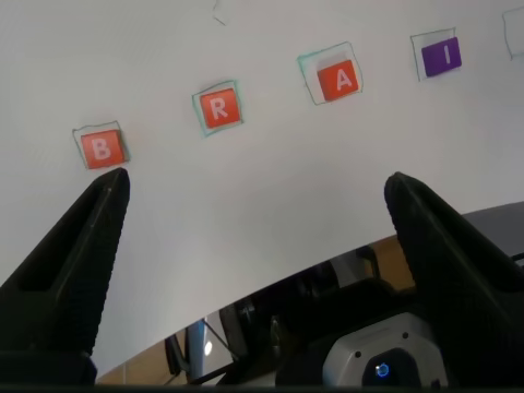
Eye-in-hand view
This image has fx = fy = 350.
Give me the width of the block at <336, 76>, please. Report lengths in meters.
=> 0.033 m
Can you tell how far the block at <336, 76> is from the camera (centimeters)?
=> 32.7 cm
